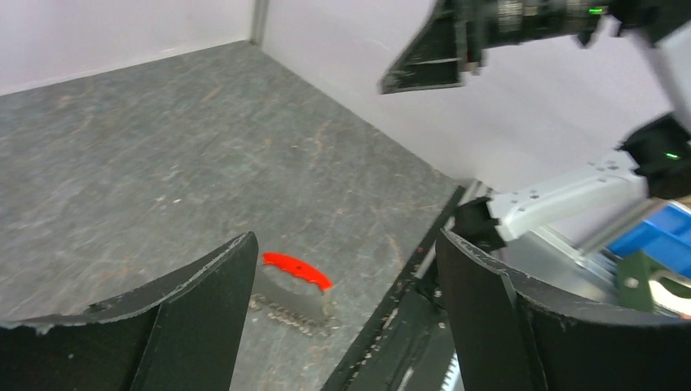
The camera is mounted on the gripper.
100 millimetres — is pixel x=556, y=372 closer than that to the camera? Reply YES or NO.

YES

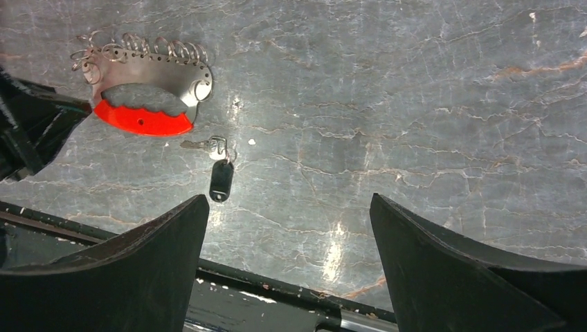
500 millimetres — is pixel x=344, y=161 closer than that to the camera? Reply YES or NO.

YES

